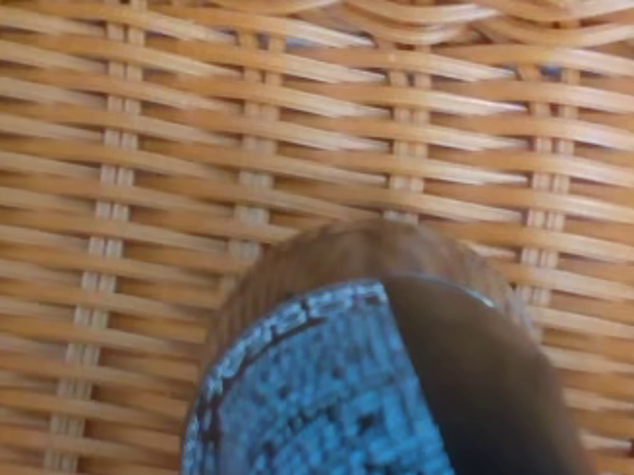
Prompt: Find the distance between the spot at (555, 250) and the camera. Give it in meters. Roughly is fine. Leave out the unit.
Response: 0.18

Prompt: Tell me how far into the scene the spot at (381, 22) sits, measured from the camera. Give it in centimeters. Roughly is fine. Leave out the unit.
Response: 19

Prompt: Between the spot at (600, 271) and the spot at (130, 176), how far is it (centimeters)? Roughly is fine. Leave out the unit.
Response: 8

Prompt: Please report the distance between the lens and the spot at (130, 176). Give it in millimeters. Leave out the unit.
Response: 188

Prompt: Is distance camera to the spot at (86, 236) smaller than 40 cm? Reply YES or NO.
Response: YES.

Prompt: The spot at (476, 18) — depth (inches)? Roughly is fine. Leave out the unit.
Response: 7

